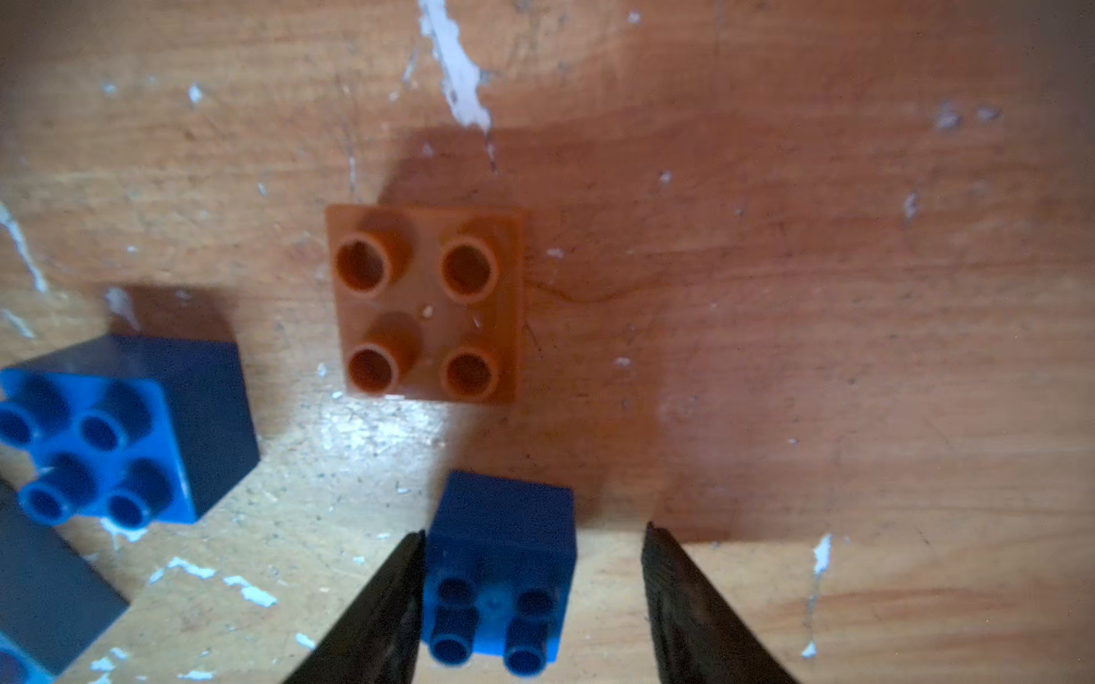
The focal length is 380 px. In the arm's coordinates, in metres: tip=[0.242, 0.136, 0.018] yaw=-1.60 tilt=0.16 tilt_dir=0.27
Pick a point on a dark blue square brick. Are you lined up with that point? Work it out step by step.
Dark blue square brick: at (499, 540)
Spot straight below the gripper: (538, 551)
Gap right in the picture ≈ -0.007 m
Gap up in the picture ≈ 0.015 m
Picture right, in the arm's axes = (cos(yaw), sin(yaw)) = (cos(-1.60), sin(-1.60)) = (-0.029, -1.000)
Picture up, in the arm's axes = (-sin(yaw), cos(yaw)) = (1.000, -0.029)
Move = gap right × picture right + gap up × picture up = -0.007 × (-0.029, -1.000) + 0.015 × (1.000, -0.029) = (0.015, 0.007) m
Goal = tip + move = (0.242, 0.136) + (0.015, 0.007) = (0.257, 0.143) m
Length of the move = √(0.015² + 0.007²) = 0.017 m
Lined up (within 0.02 m)? 0.017 < 0.02, so yes
